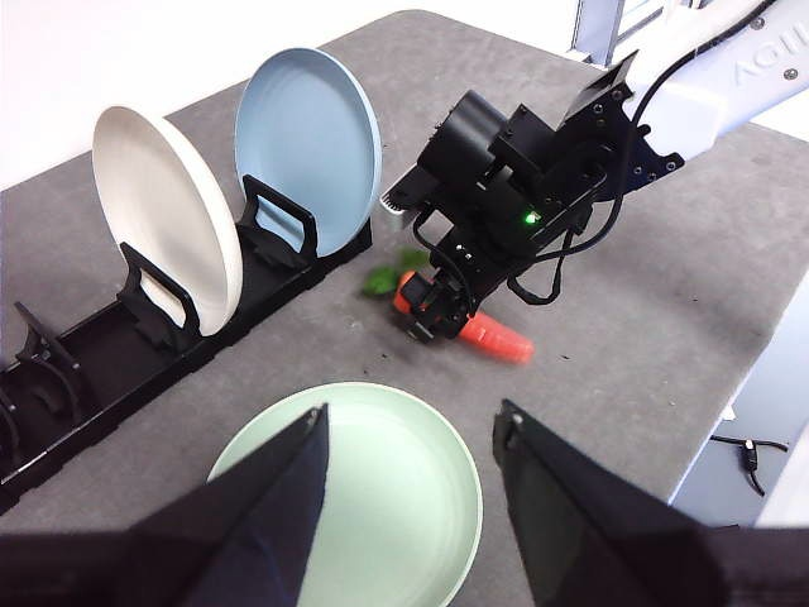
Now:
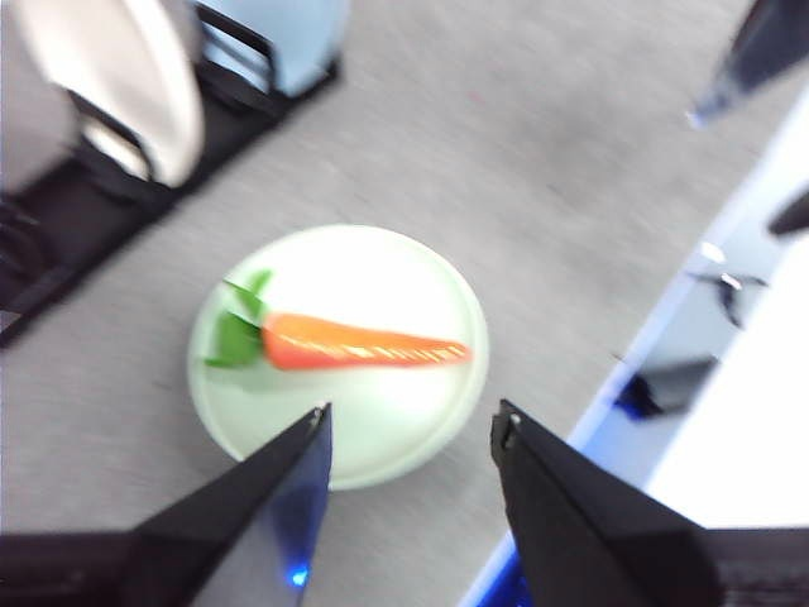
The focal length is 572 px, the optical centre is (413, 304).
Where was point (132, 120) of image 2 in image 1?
[178, 276]
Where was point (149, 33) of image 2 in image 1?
[213, 212]
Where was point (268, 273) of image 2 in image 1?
hidden
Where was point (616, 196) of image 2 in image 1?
[627, 366]
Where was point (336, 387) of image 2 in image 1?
[350, 550]
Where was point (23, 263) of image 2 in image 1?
[60, 404]
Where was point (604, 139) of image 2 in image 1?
[614, 311]
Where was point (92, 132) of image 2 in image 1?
[140, 282]
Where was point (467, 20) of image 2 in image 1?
hidden
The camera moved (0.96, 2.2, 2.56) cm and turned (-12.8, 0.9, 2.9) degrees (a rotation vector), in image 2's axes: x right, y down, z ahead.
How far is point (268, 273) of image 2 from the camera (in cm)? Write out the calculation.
Match in image 1: hidden, so can't triangulate
Estimated depth: about 45.4 cm
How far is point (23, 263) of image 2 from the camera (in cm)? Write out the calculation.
Match in image 1: (60, 404)
Lens distortion: small
Corrected for the turn = (60, 404) rotated by (12.8, -0.9, -2.9) degrees = (56, 293)
Shift in x = 56 - 23 = 33 px
Pixels from centre = 56 - 413 = -357 px
Depth = (focal length * move right - pixels from centre * move ahead) / shift = (572 * 0.96 - (-357) * 2.56) / 33 = (549.12 - (-913.92)) / 33 = 1463.04 / 33 = 44.3 cm
